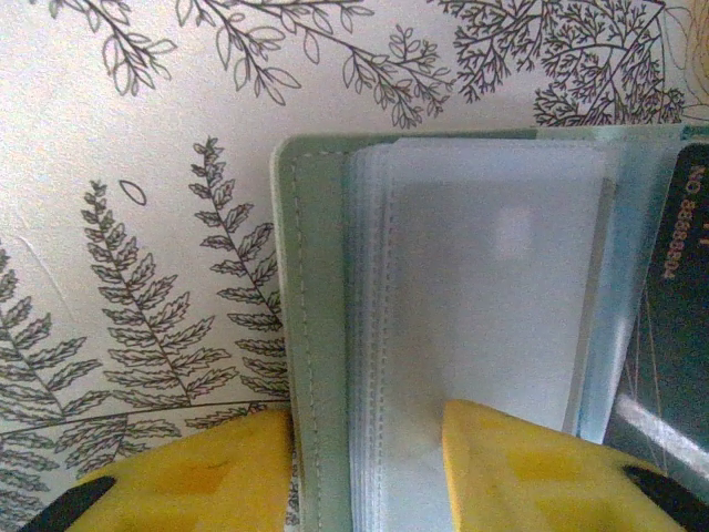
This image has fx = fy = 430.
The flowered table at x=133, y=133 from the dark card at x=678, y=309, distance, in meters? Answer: ~0.109 meters
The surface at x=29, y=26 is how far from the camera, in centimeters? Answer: ~6.4 centimeters
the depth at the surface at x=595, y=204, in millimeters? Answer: ~91 millimeters
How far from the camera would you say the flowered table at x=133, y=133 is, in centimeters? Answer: ~7.2 centimeters
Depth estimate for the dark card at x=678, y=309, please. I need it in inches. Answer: ~3.5 inches
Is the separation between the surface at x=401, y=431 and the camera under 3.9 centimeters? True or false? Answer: False
